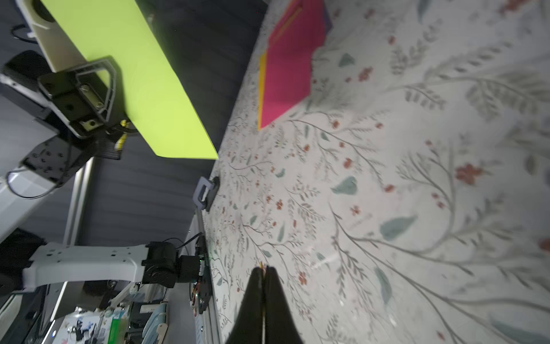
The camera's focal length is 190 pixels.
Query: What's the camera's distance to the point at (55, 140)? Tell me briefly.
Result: Approximately 271mm.
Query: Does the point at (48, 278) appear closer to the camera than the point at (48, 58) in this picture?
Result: nope
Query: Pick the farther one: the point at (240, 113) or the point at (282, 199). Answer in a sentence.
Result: It would be the point at (240, 113).
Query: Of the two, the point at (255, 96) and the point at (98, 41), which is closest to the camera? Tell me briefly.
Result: The point at (98, 41), it seems.
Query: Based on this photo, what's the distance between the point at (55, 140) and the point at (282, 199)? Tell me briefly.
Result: Roughly 335mm.
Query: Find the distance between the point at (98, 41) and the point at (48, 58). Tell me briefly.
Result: Estimated: 86mm.
